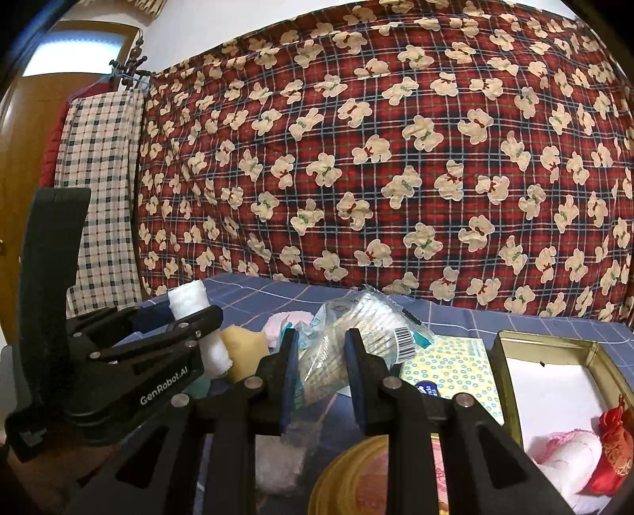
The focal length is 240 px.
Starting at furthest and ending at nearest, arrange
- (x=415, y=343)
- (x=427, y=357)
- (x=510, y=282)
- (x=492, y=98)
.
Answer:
(x=510, y=282) → (x=492, y=98) → (x=427, y=357) → (x=415, y=343)

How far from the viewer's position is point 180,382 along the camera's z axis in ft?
0.299

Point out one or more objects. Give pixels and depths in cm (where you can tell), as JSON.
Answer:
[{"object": "yellow sponge", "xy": [244, 349], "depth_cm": 24.7}, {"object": "round gold lid", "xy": [357, 475], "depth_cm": 9.8}, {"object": "pink puff", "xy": [275, 325], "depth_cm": 31.5}, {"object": "gold tin box", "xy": [555, 349]}, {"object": "yellow dotted tissue pack", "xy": [452, 369], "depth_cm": 18.0}]

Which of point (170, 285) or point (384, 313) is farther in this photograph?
point (170, 285)

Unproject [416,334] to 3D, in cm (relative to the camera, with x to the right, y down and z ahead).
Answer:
(5.9, 3.7, 13.6)

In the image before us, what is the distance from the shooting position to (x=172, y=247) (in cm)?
73.9

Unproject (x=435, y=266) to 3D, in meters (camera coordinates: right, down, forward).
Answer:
(0.225, -0.013, 0.439)

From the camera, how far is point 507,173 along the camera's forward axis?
32.8cm

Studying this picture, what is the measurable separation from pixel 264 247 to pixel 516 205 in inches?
22.33

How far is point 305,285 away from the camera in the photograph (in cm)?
55.7

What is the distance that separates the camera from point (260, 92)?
18.95 inches

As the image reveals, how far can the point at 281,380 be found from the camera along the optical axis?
0.264ft

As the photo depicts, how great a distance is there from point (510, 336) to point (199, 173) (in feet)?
2.511

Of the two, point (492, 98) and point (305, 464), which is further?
point (492, 98)

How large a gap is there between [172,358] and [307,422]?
152 mm

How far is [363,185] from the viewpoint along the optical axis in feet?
1.430

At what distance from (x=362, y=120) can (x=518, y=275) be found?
440mm

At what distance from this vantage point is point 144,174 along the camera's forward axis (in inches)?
28.01
